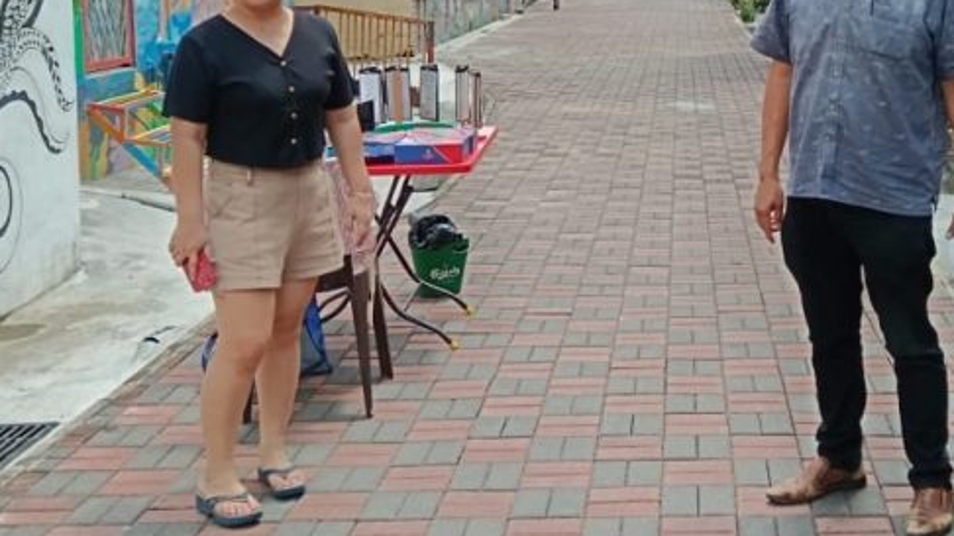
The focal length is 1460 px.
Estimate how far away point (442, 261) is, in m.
6.684
